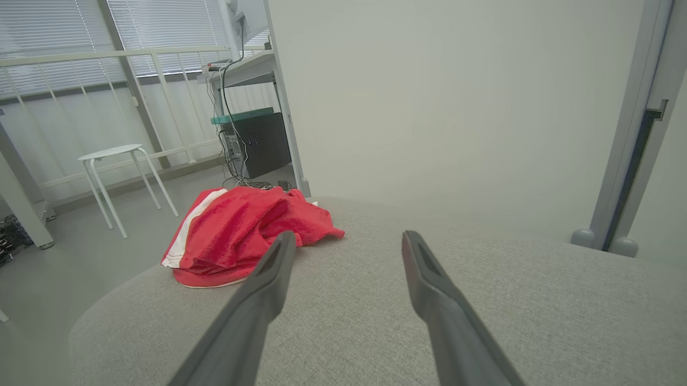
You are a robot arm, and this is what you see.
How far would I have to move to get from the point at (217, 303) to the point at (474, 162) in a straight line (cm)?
62.2 cm

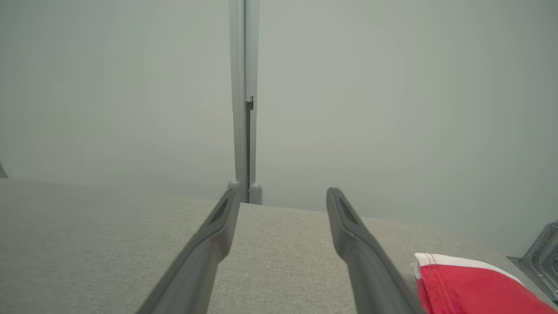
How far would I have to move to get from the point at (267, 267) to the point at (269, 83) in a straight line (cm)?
45.0 cm

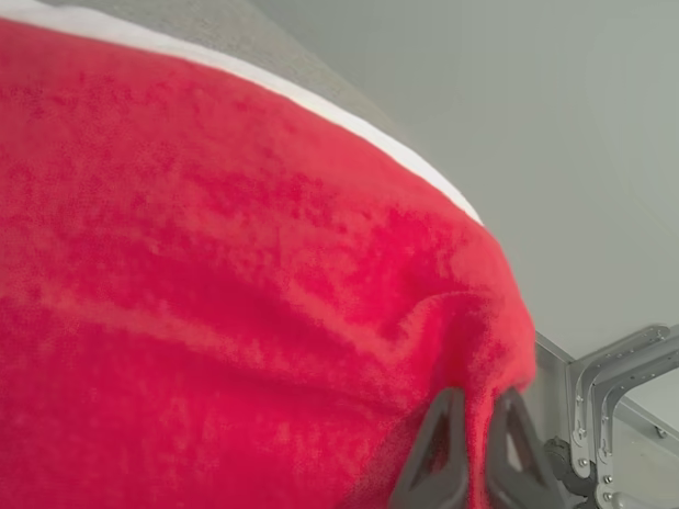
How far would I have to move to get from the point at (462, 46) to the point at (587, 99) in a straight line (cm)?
13.4 cm

